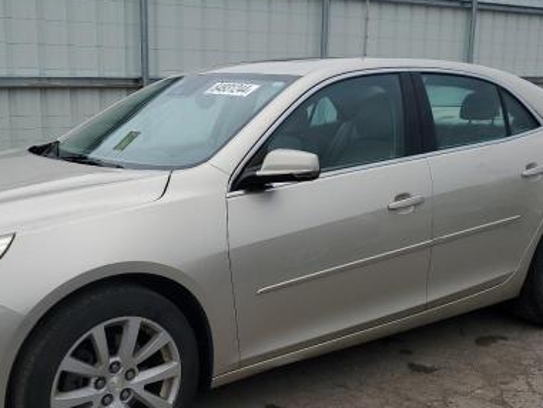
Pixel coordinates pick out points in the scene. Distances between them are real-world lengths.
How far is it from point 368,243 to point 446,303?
74cm

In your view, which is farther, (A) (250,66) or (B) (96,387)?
(A) (250,66)

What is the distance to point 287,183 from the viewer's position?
3098 mm

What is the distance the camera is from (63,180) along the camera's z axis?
115 inches

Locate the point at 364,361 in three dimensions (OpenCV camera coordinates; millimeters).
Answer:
(495, 846, 3887)

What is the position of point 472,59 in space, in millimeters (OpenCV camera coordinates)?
(3124, -2254, 11717)

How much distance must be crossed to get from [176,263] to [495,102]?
91.0 inches

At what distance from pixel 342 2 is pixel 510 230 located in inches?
263

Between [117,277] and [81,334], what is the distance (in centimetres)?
25

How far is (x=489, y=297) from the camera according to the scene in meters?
4.03

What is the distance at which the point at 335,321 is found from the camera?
3.29 m

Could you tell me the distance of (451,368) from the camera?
3842 mm

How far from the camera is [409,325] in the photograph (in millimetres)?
3676

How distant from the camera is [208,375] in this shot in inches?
117

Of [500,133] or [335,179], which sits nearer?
[335,179]

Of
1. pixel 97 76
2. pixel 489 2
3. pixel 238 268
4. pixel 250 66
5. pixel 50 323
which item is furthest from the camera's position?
pixel 489 2

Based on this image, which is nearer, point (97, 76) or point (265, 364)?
point (265, 364)

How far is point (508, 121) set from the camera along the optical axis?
13.7 feet

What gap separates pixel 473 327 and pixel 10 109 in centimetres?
517

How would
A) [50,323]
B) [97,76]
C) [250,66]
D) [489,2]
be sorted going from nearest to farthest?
[50,323], [250,66], [97,76], [489,2]

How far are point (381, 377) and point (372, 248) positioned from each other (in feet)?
2.55

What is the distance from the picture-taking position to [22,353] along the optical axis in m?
2.40

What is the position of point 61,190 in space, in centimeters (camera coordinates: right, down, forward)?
(-83, -5, 279)
